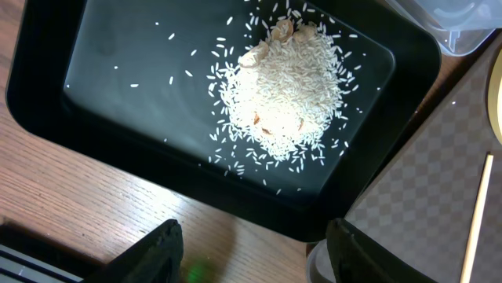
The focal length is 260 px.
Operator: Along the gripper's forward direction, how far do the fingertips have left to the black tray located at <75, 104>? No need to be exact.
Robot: 14cm.
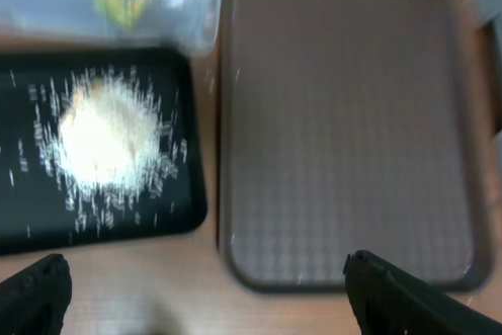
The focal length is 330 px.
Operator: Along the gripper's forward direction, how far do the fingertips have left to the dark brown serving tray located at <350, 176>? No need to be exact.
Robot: 24cm.
